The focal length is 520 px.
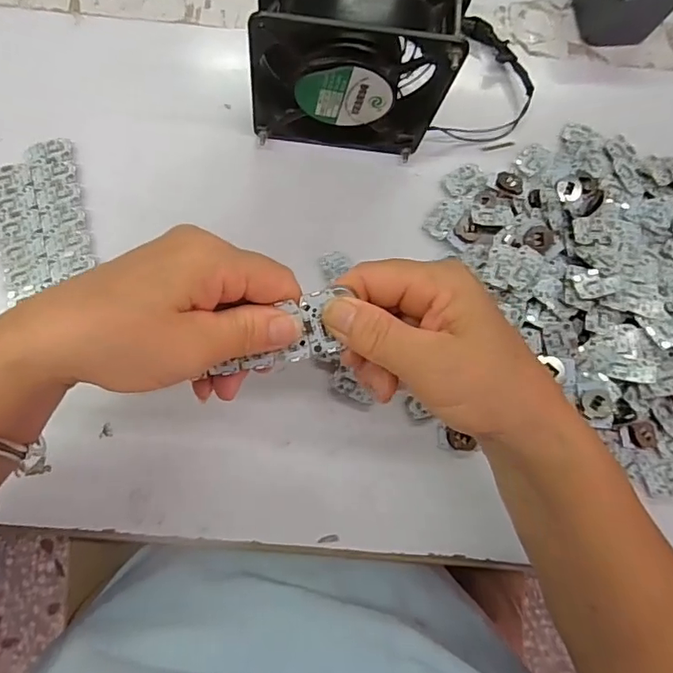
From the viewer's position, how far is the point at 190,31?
14.92 inches

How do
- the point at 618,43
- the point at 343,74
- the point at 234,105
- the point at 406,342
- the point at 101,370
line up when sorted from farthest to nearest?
the point at 618,43 > the point at 234,105 > the point at 343,74 > the point at 406,342 > the point at 101,370

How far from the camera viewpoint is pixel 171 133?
366 mm

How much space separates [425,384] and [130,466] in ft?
0.671

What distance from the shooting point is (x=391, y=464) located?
34.9 cm

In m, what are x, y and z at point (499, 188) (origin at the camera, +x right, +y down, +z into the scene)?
(0.116, -0.108, 0.377)

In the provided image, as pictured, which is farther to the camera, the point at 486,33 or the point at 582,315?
the point at 486,33

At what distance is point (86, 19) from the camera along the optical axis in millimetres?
369

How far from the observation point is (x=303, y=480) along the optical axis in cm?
34.0

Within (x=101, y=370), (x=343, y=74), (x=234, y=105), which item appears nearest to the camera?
(x=101, y=370)

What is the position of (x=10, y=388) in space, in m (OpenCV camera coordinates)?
(-0.126, 0.020, 0.192)

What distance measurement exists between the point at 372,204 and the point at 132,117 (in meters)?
0.191

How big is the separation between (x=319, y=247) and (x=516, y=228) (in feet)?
0.449

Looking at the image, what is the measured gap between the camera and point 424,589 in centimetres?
36.6

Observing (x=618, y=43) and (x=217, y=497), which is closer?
(x=217, y=497)

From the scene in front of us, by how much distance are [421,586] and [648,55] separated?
442 mm

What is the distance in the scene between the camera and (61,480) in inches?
12.60

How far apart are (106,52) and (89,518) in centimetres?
33.4

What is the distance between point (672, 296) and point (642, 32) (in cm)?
21.1

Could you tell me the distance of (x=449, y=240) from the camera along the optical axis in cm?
37.0

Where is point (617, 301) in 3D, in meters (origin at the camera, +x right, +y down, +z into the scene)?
(0.177, -0.024, 0.349)

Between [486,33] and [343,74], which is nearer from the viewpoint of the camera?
[343,74]

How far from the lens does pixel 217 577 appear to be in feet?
1.059
